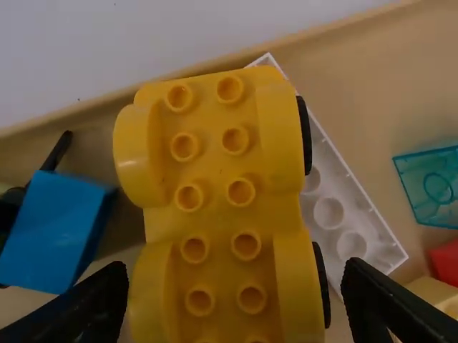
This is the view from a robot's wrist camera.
**Question:** How far is the fingertip position from the red block at (444,256)?
(A) 34 centimeters
(B) 17 centimeters
(C) 66 centimeters
(D) 9 centimeters
**Answer:** (D) 9 centimeters

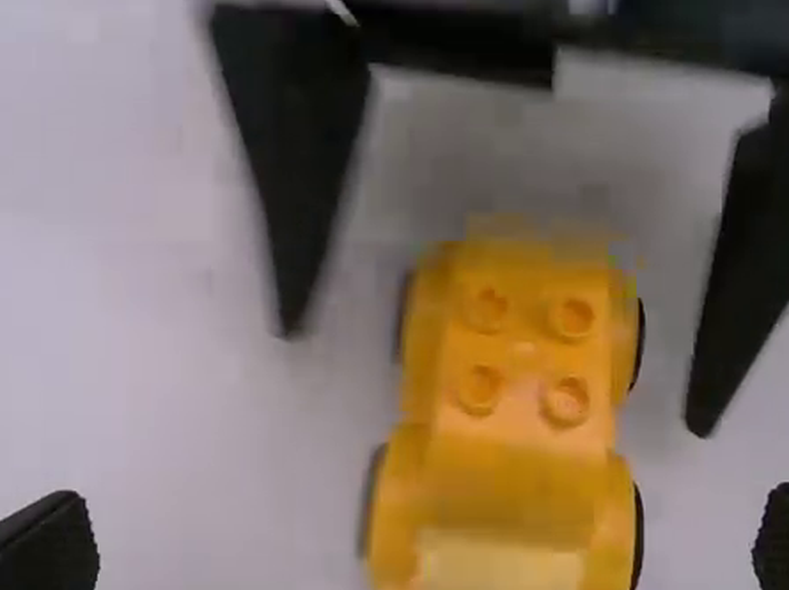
**Question:** How far is the fingertip position from the yellow car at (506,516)?
(A) 3 centimeters
(B) 22 centimeters
(C) 6 centimeters
(D) 12 centimeters
**Answer:** (A) 3 centimeters

